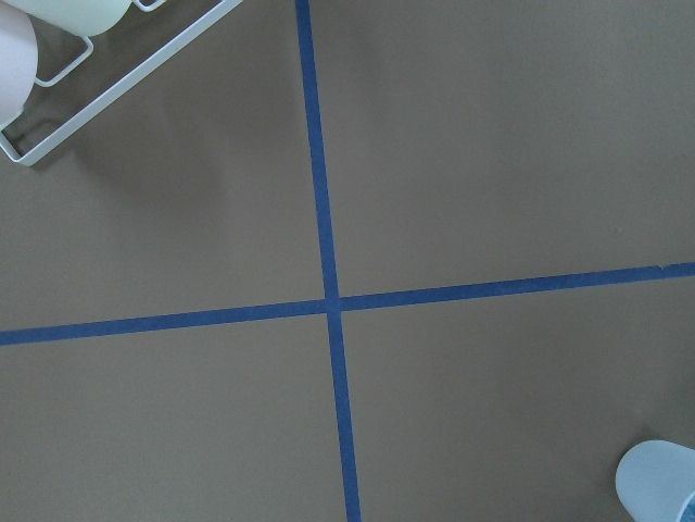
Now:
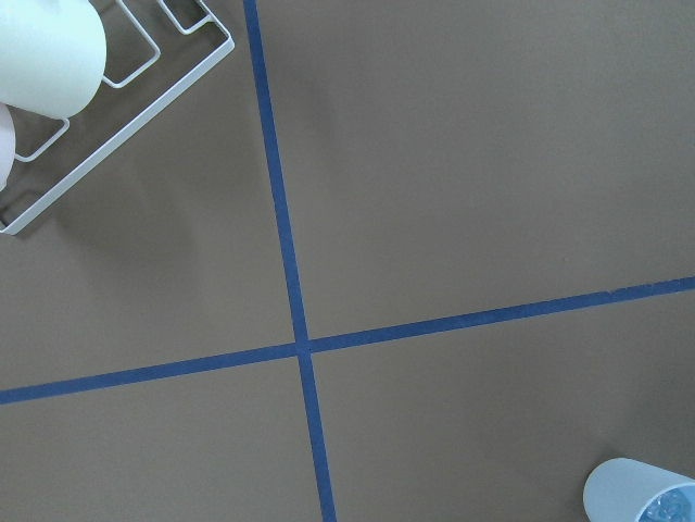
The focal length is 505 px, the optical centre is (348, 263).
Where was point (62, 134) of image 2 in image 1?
[85, 58]
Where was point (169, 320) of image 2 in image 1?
[193, 267]
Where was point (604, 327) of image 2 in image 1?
[652, 304]
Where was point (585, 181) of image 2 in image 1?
[646, 146]
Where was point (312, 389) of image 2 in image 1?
[339, 349]
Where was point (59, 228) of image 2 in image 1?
[77, 162]
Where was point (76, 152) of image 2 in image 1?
[99, 81]
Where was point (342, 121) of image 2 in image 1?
[389, 63]
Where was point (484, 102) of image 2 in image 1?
[545, 53]
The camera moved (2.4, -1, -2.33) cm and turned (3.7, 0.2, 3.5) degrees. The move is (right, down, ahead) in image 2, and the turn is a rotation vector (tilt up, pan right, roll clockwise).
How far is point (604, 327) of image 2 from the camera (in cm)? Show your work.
Match in image 1: (652, 304)
Lens distortion: small
With the camera's turn undone = (652, 304) rotated by (-3.7, -0.2, -3.5) degrees = (654, 318)
Shift in x = 654 - 604 = 50 px
Pixels from centre = 654 - 348 = 306 px
Depth = (focal length * move right - pixels from centre * move ahead) / shift = (505 * 2.4 - 306 * (-2.33)) / 50 = (1212 - (-712.98)) / 50 = 1924.98 / 50 = 38.5 cm
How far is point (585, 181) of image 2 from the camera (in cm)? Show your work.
Match in image 1: (646, 146)
Lens distortion: small
With the camera's turn undone = (646, 146) rotated by (-3.7, -0.2, -3.5) degrees = (633, 163)
Shift in x = 633 - 585 = 48 px
Pixels from centre = 633 - 348 = 285 px
Depth = (focal length * move right - pixels from centre * move ahead) / shift = (505 * 2.4 - 285 * (-2.33)) / 48 = (1212 - (-664.05)) / 48 = 1876.05 / 48 = 39.1 cm
